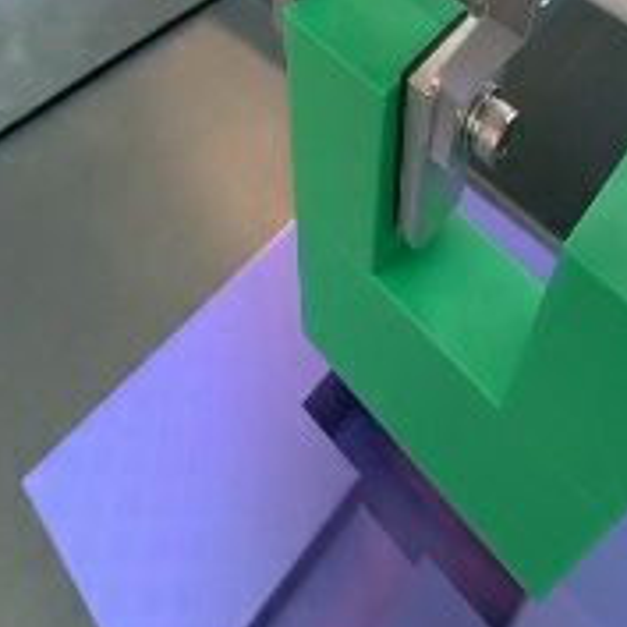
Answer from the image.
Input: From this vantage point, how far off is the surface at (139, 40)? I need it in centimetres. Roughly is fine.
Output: 45 cm
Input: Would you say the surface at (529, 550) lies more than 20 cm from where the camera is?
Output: no
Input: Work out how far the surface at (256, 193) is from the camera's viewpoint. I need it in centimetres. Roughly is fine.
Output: 37 cm
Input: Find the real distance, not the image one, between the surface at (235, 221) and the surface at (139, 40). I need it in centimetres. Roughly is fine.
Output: 17 cm
